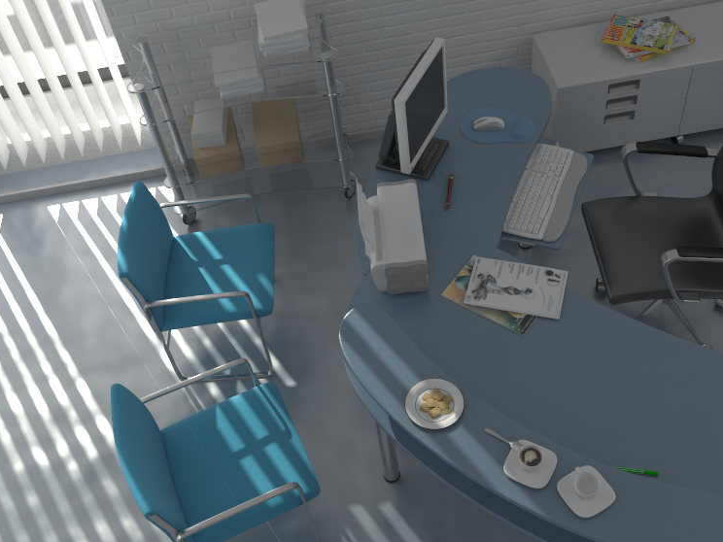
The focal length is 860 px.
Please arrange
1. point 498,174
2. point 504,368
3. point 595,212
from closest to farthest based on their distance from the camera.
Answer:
1. point 504,368
2. point 498,174
3. point 595,212

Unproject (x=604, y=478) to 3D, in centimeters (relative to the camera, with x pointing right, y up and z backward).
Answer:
(61, -52, -219)

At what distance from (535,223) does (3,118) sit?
2.71 m

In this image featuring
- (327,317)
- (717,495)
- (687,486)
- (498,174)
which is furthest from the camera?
(327,317)

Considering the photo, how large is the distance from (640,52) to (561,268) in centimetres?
104

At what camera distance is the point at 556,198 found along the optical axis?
309 centimetres

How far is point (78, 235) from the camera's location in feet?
13.9

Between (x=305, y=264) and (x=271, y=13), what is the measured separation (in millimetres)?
1124

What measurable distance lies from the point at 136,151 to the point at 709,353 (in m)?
3.16

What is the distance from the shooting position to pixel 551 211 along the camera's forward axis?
3.06m

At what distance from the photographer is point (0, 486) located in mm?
3381

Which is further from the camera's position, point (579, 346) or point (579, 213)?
point (579, 213)

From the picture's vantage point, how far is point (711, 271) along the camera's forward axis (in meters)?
3.19

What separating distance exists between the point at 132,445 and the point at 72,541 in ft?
2.61

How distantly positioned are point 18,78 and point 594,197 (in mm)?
3054

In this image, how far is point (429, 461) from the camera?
2.43 meters

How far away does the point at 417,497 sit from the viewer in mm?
3173

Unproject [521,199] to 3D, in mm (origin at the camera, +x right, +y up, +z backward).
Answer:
(573, 256, -3093)

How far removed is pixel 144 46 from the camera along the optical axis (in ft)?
12.3

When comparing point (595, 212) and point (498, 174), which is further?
point (595, 212)

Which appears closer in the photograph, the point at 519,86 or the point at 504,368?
the point at 504,368

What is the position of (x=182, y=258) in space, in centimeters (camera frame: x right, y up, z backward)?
(-74, 5, -353)

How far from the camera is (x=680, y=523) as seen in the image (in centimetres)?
210
